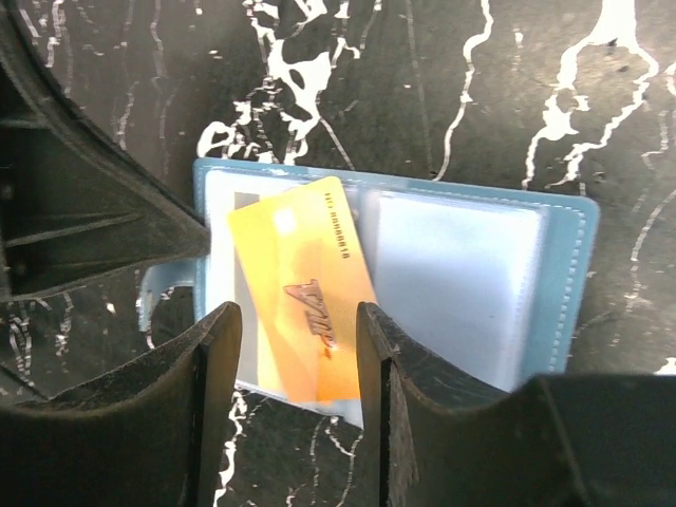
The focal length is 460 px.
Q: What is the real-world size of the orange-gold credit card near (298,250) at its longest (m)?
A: Approx. 0.085 meters
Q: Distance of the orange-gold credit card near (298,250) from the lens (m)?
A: Approx. 0.178 meters
